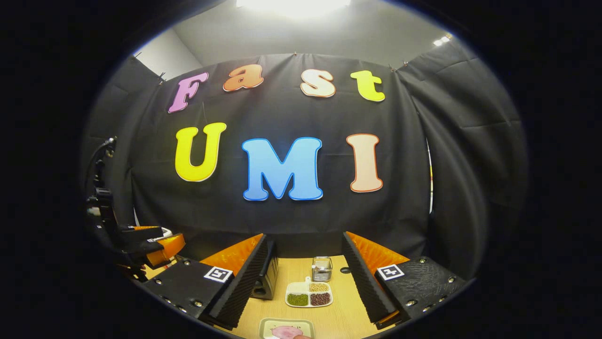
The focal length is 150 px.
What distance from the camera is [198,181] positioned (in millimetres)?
597

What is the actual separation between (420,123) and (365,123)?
0.37 meters

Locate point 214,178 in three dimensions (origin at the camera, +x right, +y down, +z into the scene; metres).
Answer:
(-0.402, 0.030, 0.608)

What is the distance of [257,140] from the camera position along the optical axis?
61.5cm

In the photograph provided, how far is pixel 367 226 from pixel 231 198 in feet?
2.16

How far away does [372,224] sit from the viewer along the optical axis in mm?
649

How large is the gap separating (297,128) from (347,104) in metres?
0.29

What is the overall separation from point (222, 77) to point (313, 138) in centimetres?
68.1

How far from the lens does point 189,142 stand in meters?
0.59

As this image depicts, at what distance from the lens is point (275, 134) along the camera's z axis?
623 mm

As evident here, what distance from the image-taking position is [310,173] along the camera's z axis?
63.1 centimetres

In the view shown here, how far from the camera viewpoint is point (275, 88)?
626 mm

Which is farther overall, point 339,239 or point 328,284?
point 339,239

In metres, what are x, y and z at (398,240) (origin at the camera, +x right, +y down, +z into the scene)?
(0.543, 0.432, 0.636)

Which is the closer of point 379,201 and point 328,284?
point 328,284

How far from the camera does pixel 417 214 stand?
0.62 m

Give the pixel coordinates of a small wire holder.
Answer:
[322, 269]
